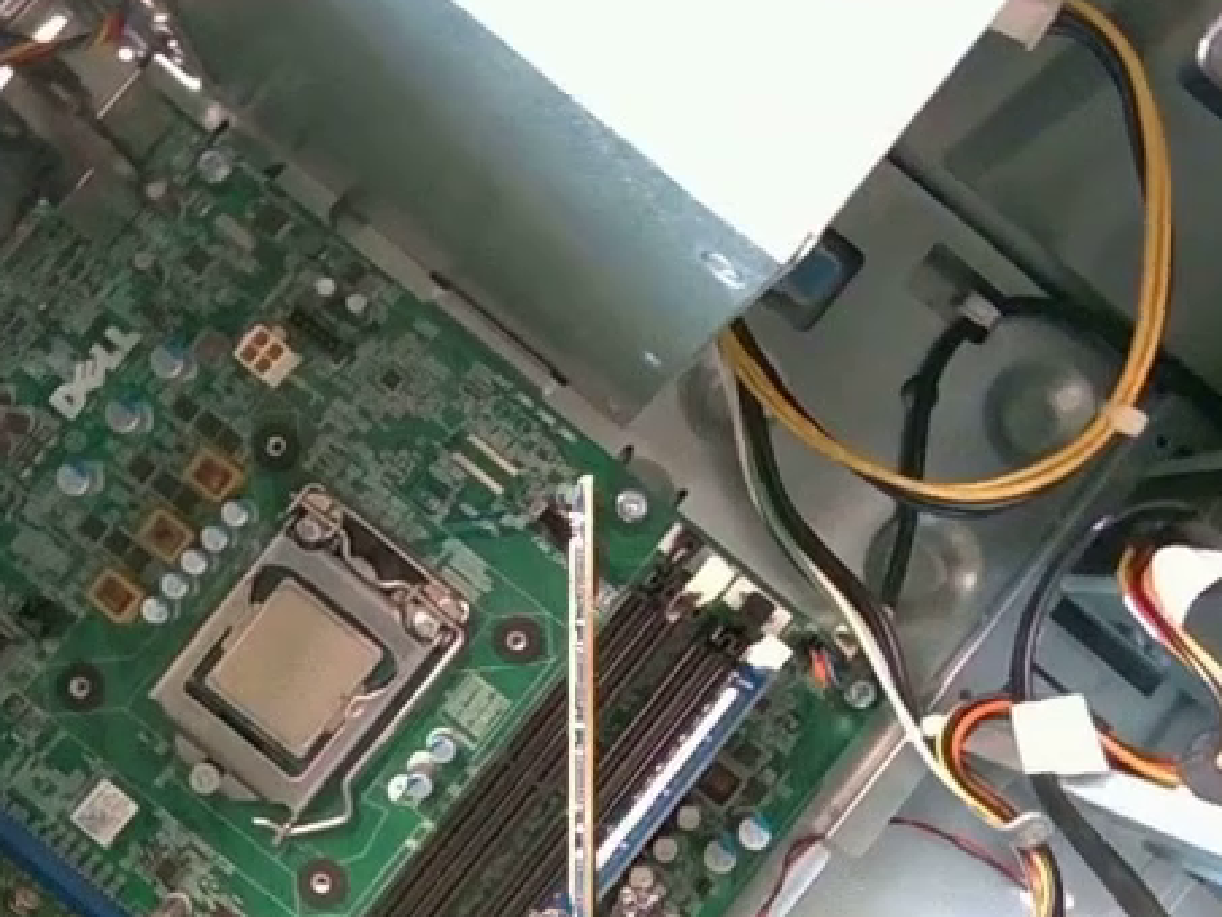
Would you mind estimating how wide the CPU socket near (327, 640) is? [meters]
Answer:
About 0.051 meters, judging by the image.
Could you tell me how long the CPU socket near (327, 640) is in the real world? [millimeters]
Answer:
It's about 72 millimeters long.
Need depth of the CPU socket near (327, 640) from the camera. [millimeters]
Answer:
The camera is 254 millimeters from the CPU socket near (327, 640).
